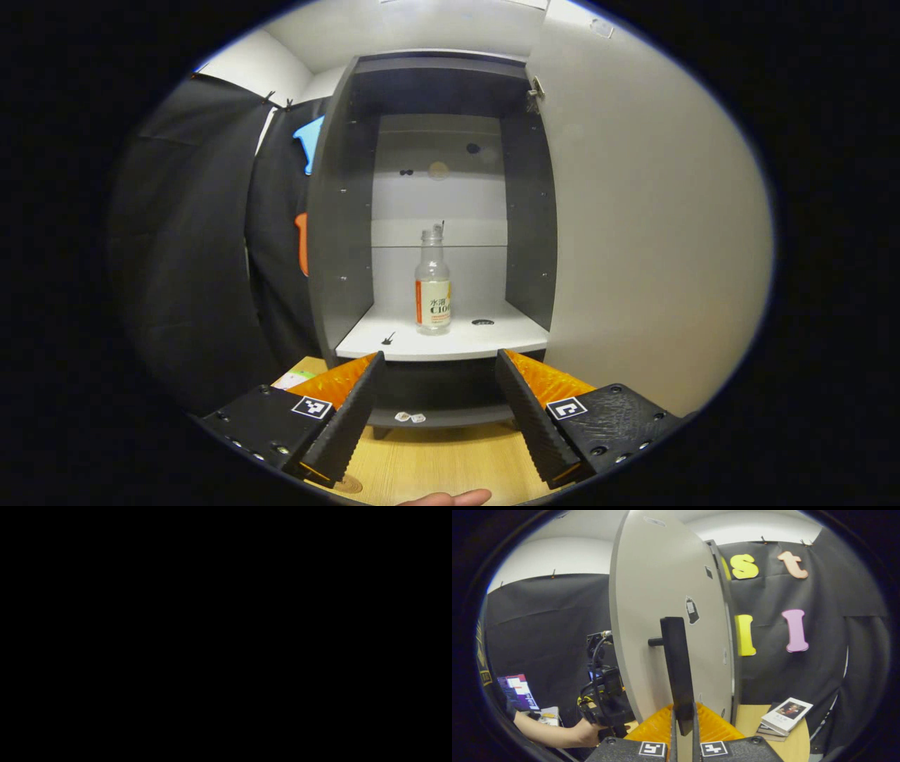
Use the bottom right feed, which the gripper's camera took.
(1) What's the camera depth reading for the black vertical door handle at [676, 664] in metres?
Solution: 0.114
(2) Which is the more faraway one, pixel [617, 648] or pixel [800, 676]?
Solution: pixel [800, 676]
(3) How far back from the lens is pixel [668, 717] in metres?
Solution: 0.102
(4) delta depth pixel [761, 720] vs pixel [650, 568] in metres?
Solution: 0.360
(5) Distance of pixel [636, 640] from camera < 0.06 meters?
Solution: no
